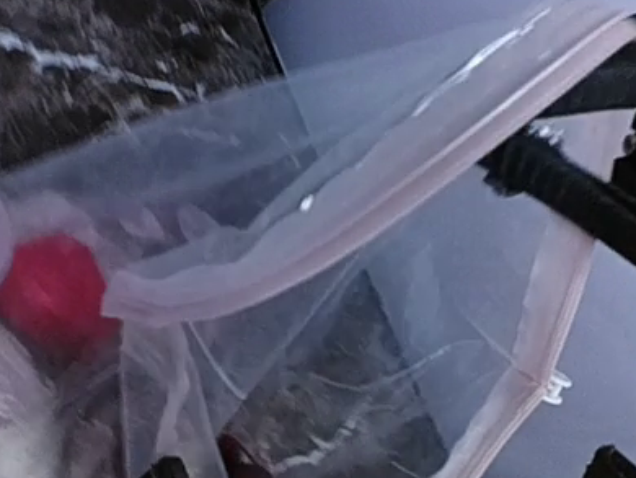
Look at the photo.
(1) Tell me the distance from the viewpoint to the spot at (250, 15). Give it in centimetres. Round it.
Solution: 59 cm
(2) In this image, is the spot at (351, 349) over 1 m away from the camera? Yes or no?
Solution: no
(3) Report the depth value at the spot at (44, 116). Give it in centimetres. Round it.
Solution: 35 cm
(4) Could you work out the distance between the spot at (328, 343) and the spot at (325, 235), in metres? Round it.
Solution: 0.39 m
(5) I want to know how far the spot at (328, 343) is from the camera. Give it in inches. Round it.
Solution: 19 in
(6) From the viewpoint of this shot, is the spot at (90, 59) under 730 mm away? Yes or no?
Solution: yes
